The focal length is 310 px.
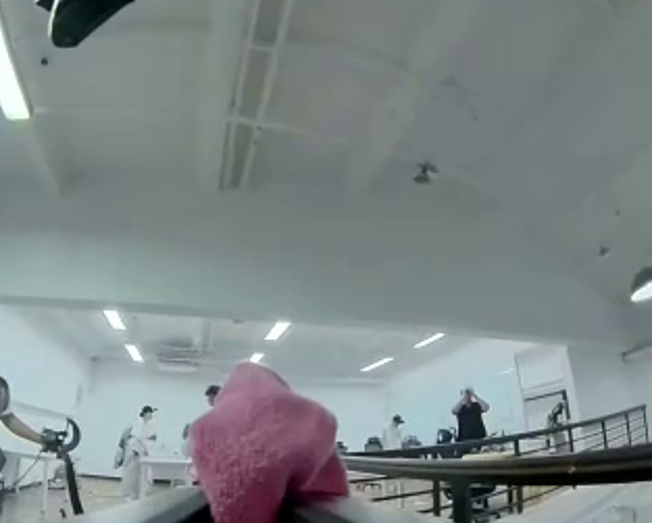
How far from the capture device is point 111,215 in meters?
2.370

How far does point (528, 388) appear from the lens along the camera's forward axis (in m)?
5.007

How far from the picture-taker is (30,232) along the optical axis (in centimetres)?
201.7

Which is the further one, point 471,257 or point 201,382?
point 201,382

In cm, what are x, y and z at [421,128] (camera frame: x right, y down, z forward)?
(88.5, -121.6, 290.5)

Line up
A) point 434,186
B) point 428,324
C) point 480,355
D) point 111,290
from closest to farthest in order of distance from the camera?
point 111,290
point 428,324
point 434,186
point 480,355

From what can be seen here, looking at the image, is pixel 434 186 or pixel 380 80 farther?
pixel 434 186

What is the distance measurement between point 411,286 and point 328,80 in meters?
1.984

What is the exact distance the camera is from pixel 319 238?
301.9 centimetres

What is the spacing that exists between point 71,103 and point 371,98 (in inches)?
92.80

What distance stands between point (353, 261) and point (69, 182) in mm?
2793

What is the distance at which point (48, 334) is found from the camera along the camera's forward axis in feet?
12.770

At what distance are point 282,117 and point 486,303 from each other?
286.1 cm

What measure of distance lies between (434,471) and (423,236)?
2792 mm

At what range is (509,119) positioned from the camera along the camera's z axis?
2853 millimetres

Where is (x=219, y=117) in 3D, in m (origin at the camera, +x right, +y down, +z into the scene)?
(-0.754, -1.121, 2.278)

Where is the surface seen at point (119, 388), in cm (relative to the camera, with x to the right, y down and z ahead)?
(-342.4, 204.8, 420.6)

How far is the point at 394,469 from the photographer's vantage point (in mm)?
1220

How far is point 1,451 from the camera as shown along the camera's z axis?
2.115 metres

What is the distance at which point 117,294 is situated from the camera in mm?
2096

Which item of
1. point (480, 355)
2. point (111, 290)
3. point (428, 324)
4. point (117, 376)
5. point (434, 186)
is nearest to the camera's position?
point (111, 290)

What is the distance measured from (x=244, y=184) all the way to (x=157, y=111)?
996 mm

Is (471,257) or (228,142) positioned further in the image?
(471,257)
